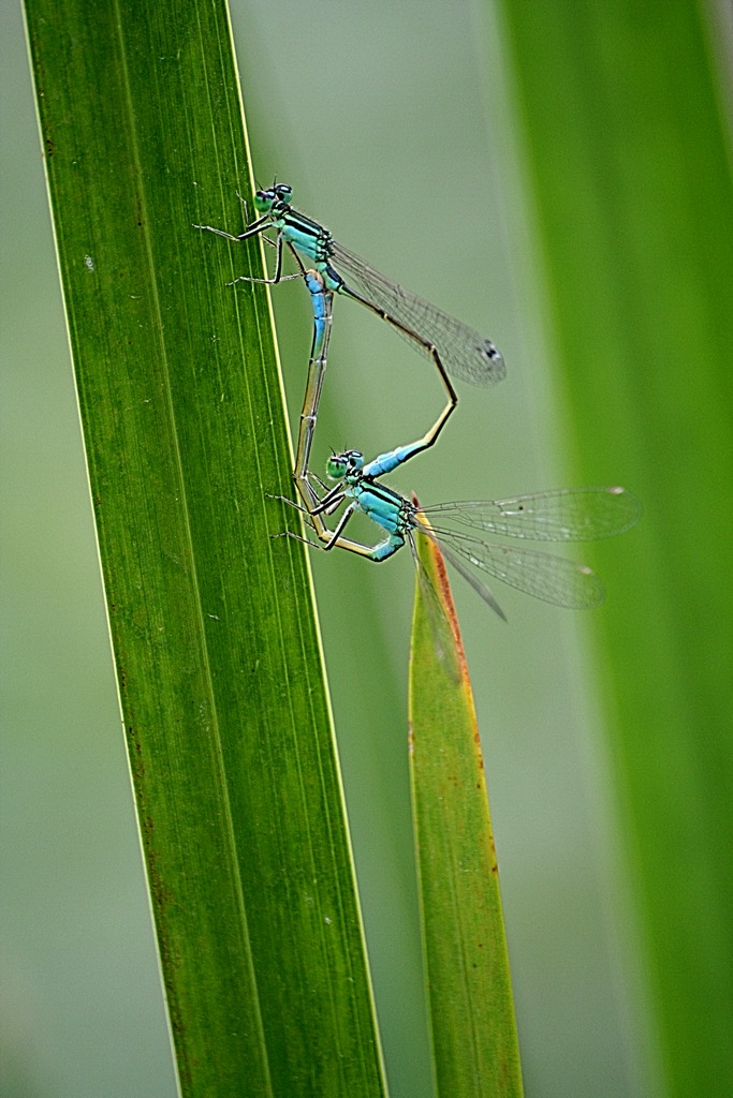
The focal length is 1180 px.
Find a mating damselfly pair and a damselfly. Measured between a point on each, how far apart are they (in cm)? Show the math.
Mating damselfly pair: at (367, 476), depth ≈ 8.7 cm
Damselfly: at (370, 291), depth ≈ 9.1 cm
Difference in the image plane ≈ 1.5 cm
Depth difference = 9.1 - 8.7 = 0.4 cm
Distance = √(difference in the image plane² + depth difference²) = √(1.5² + 0.4²) = 1.6 cm
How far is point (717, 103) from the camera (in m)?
0.08
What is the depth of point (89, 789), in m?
0.10
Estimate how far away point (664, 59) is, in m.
0.08
